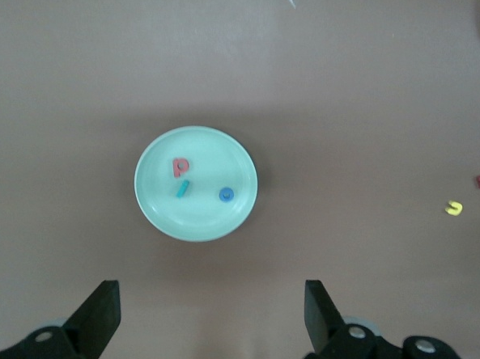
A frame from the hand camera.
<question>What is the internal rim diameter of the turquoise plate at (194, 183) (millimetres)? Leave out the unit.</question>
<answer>187</answer>
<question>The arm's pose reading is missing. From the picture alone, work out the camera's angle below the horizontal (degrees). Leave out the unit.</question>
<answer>70</answer>
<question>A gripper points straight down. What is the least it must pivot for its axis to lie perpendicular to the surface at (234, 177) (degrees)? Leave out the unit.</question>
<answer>7</answer>
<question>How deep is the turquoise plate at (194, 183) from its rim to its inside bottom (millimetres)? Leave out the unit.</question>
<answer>22</answer>
